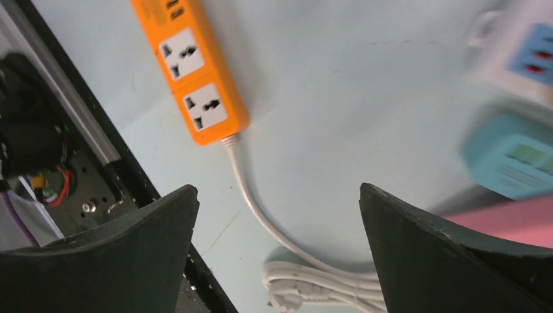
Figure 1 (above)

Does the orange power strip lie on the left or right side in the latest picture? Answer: Left
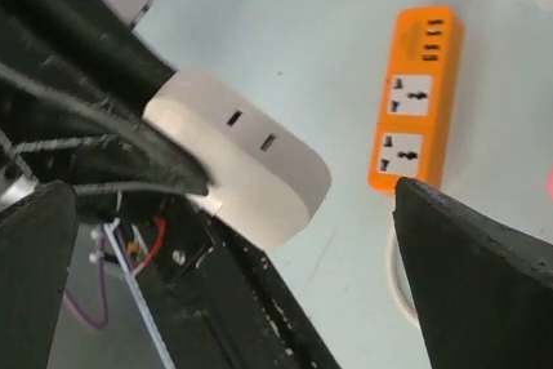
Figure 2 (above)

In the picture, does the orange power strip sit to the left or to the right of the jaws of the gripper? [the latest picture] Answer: Right
